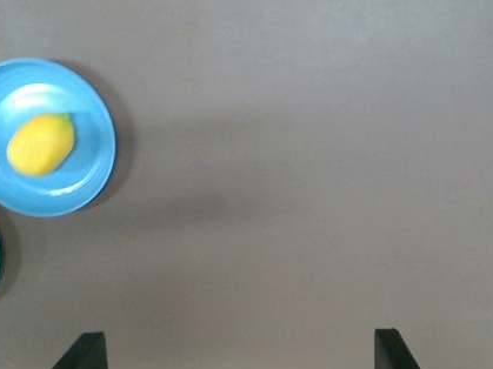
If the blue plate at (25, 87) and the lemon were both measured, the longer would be the blue plate.
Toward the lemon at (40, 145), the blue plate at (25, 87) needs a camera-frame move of 4.0cm to the right, 7.6cm down and 4.0cm back.
